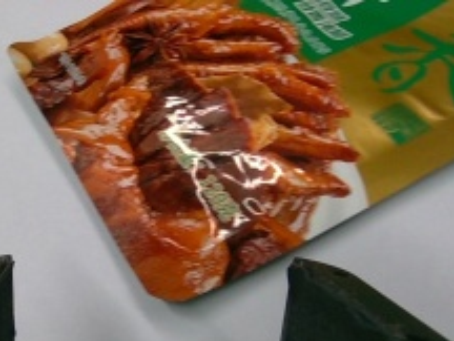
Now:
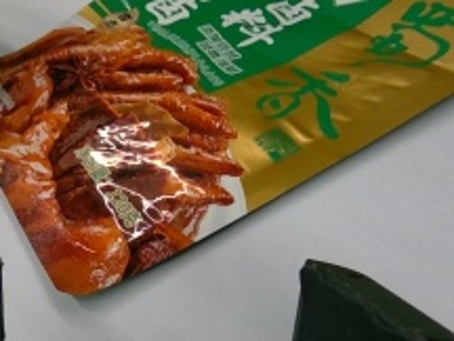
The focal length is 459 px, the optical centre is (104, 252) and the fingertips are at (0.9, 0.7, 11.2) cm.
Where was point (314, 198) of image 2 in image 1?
[450, 189]
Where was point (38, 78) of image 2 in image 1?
[112, 49]
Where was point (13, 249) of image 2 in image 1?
[93, 244]
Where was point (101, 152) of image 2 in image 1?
[189, 134]
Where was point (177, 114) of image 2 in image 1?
[277, 88]
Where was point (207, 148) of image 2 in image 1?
[314, 128]
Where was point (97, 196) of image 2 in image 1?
[187, 185]
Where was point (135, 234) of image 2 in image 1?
[233, 230]
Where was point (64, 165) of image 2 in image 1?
[146, 148]
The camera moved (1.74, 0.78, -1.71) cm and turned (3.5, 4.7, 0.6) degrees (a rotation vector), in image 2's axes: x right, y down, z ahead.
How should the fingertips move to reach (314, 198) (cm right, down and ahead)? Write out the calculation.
Same point in image 1: (450, 189)
Lens distortion: small
Without the rotation = (450, 189) rotated by (-3.5, -4.7, -0.6) degrees = (392, 217)
Shift in x = 392 - 314 = 78 px
Pixels from centre = 392 - 104 = 288 px
Depth = (focal length * move right - pixels from centre * move ahead) / shift = (459 * 1.74 - 288 * (-1.71)) / 78 = (798.66 - (-492.48)) / 78 = 1291.14 / 78 = 16.6 cm
Right of the camera = (x - centre x) * depth / focal length = (314 - 104) * 16.6 / 459 = 7.6 cm
Down from the camera = (y - centre y) * depth / focal length = (198 - 252) * 16.6 / 459 = -2.0 cm
Offset = (right, down, depth) - fingertips = (7.6, -2.0, 16.6) - (0.9, 0.7, 11.2) = (6.7, -2.7, 5.4) cm
Between the fingers? no
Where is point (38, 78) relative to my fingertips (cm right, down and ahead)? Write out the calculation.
Same point in image 1: (112, 49)
Lens distortion: small
Without the rotation = (112, 49) rotated by (-3.5, -4.7, -0.6) degrees = (73, 81)
Shift in x = 73 - 38 = 35 px
Pixels from centre = 73 - 104 = -31 px
Depth = (focal length * move right - pixels from centre * move ahead) / shift = (459 * 1.74 - (-31) * (-1.71)) / 35 = (798.66 - 53.01) / 35 = 745.65 / 35 = 21.3 cm
Right of the camera = (x - centre x) * depth / focal length = (38 - 104) * 21.3 / 459 = -3.1 cm
Down from the camera = (y - centre y) * depth / focal length = (78 - 252) * 21.3 / 459 = -8.1 cm
Offset = (right, down, depth) - fingertips = (-3.1, -8.1, 21.3) - (0.9, 0.7, 11.2) = (-4.0, -8.8, 10.1) cm
Between the fingers? no
